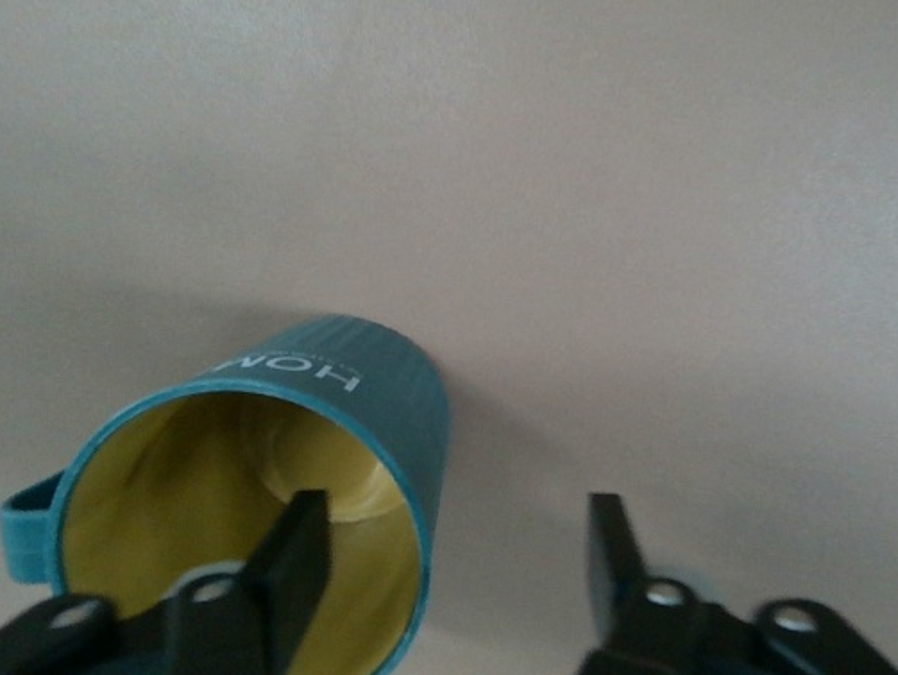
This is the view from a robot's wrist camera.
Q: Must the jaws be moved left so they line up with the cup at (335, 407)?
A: yes
